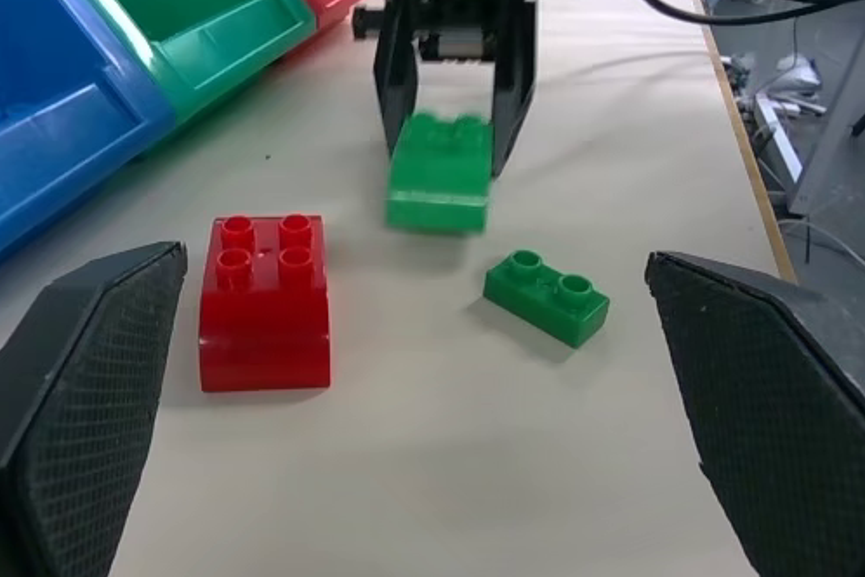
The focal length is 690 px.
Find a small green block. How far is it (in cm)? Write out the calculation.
Position in the image: (561, 303)
Edge pixels: (495, 267), (602, 325)
Apparent size = sqrt((602 - 495)^2 + (325 - 267)^2) = 122 px
Actual size ≈ 3.4 cm
Depth = focal length * actual size / apparent size = 690 * 3.4 / 122 = 19.2 cm
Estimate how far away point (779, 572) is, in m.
0.07
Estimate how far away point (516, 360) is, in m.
0.18
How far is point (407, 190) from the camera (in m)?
0.23
